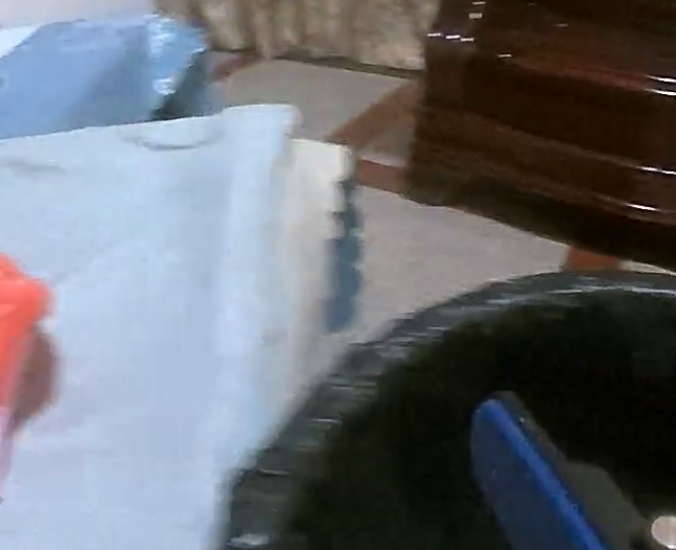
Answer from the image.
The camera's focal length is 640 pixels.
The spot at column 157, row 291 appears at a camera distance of 14.6 inches.
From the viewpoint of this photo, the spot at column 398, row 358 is 11.3 inches away.
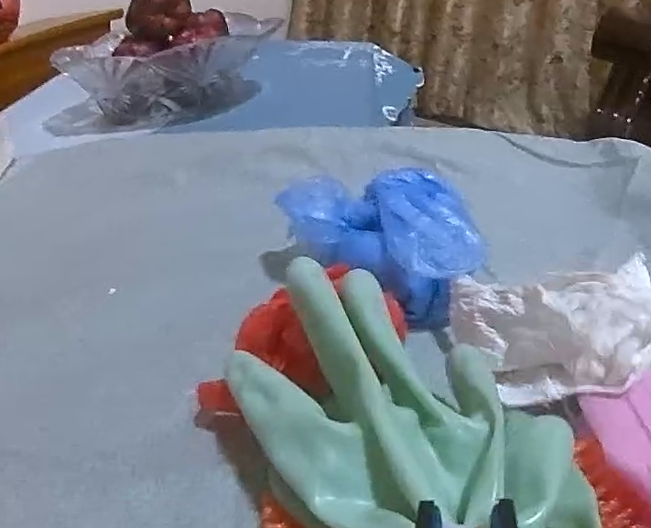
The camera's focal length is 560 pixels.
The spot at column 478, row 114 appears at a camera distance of 86.2 inches.
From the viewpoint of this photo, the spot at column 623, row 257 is 12.6 inches away.
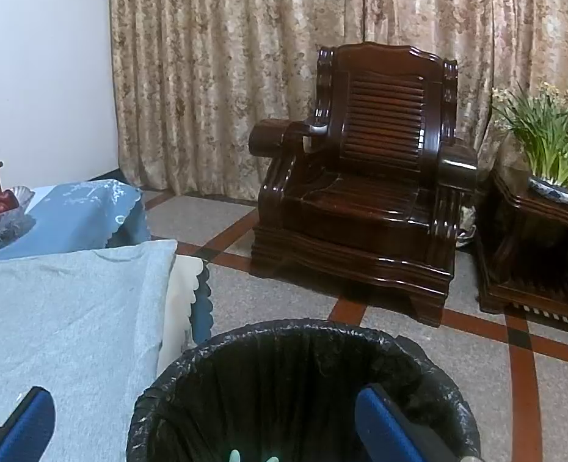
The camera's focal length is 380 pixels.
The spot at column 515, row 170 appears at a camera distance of 62.7 inches.
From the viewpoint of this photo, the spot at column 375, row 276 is 53.2 inches away.
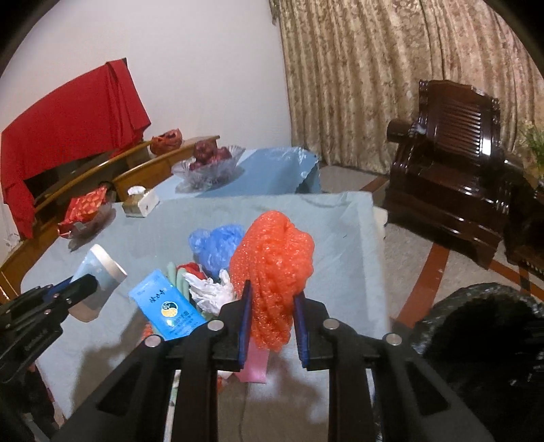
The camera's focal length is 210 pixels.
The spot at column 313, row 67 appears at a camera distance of 67.3 inches.
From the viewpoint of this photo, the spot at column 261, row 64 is 68.7 inches away.
